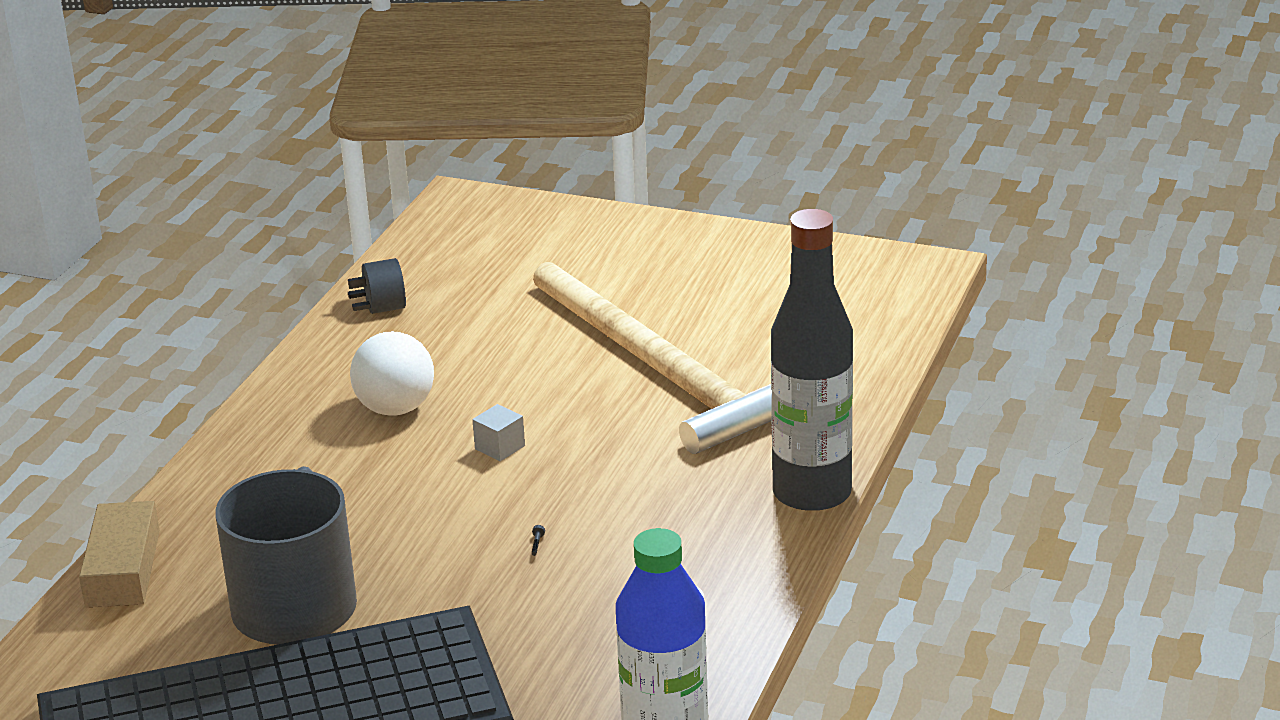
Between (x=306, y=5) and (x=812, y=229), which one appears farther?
(x=306, y=5)

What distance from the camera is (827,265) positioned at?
173.9 cm

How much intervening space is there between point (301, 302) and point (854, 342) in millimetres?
1994

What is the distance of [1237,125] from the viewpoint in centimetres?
429.7

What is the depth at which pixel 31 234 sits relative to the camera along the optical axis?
3940mm

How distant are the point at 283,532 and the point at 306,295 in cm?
217.0

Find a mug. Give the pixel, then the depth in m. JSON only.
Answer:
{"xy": [287, 571], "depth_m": 1.680}

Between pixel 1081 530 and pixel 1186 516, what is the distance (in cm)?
14.7

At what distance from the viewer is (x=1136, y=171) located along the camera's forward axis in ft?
13.659

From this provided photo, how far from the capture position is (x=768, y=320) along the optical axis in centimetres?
206.5

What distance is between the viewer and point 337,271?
3.971m

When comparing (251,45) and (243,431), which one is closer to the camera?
(243,431)

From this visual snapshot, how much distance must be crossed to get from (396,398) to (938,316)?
468 mm

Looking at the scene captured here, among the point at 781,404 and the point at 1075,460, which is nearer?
the point at 781,404

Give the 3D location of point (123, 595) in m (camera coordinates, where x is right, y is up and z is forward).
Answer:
(-0.370, -0.169, 1.753)

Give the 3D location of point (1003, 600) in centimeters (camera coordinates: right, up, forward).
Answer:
(47.0, -31.1, 316.4)

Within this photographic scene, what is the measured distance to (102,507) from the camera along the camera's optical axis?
1.814 m

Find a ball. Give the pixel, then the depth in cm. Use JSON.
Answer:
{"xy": [391, 373], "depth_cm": 191.8}

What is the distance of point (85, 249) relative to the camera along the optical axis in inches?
159.27
